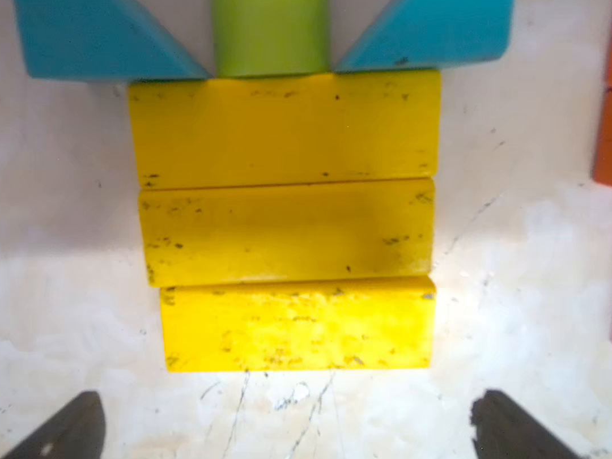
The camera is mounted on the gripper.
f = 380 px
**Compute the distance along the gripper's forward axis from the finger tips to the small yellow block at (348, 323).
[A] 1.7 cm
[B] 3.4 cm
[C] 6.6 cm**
B

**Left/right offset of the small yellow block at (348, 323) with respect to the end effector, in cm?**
2.0 cm to the right

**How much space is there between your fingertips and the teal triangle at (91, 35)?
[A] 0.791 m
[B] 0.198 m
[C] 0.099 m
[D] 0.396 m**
C

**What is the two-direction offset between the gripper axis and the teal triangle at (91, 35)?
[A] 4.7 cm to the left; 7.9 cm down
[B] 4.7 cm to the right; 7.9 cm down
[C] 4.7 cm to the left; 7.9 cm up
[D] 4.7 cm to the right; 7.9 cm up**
C

